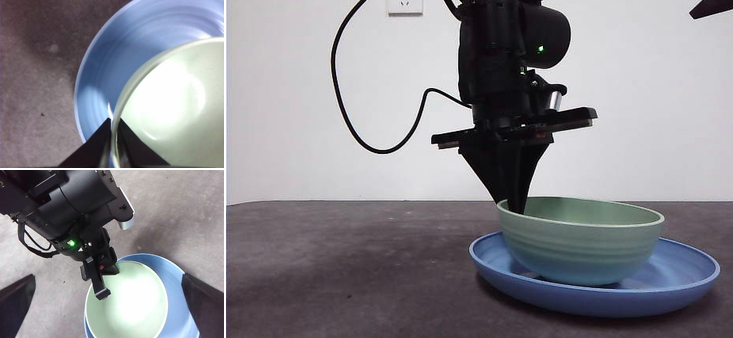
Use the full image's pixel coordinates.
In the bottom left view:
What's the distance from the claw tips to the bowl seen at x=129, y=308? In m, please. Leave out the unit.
0.245
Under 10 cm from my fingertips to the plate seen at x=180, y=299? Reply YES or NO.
NO
